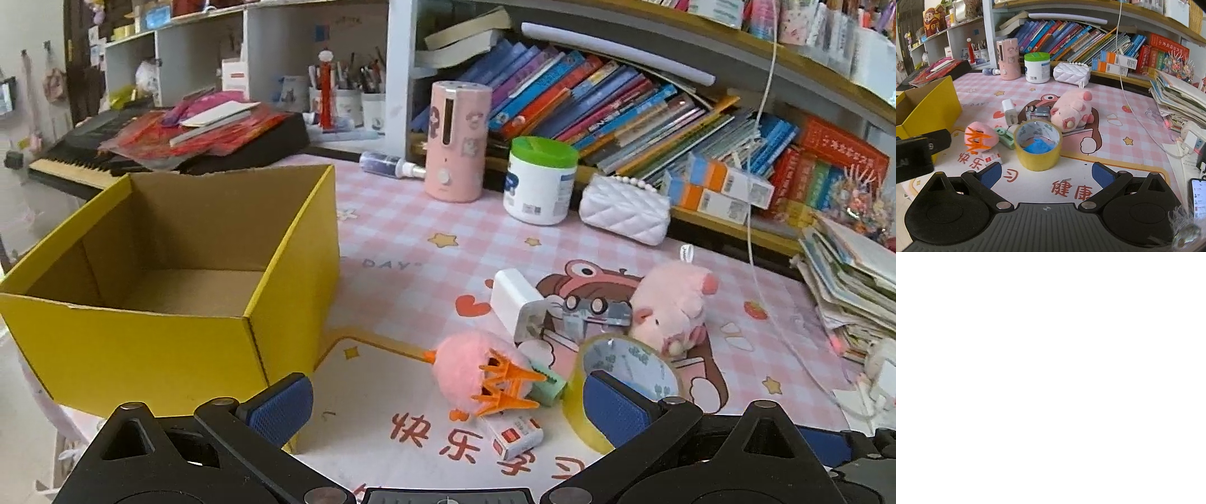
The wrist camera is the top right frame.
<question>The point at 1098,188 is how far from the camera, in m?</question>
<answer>About 0.214m.</answer>
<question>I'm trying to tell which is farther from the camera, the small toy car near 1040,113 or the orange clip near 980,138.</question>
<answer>The small toy car.</answer>
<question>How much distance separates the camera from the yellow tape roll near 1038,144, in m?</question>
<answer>About 0.260m.</answer>
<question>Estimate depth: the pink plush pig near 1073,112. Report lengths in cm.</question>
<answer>About 28.7cm.</answer>
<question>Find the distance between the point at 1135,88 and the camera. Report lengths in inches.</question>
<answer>About 19.1in.</answer>
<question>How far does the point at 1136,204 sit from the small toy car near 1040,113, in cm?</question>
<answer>About 25.5cm.</answer>
